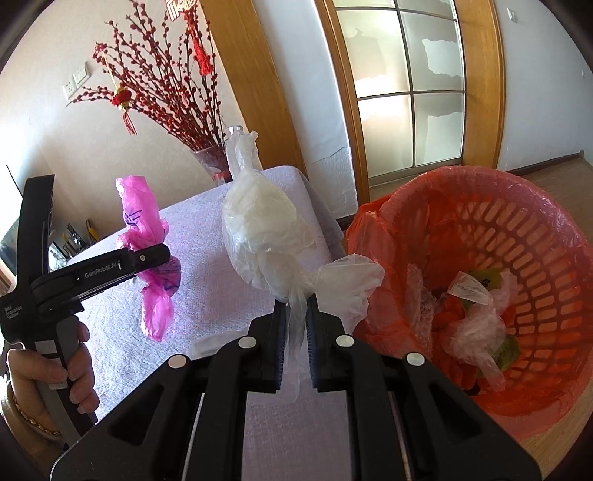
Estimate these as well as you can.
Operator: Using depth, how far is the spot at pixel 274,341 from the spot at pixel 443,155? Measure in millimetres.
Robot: ~1660 mm
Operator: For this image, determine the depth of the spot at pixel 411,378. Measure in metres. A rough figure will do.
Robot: Close to 0.06 m.
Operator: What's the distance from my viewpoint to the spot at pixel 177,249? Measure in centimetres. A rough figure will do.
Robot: About 26 cm.
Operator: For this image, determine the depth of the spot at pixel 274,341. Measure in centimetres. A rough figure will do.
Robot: Roughly 8 cm.
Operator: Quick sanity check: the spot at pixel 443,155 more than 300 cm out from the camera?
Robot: No.
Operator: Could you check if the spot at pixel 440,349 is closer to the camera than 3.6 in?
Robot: No.
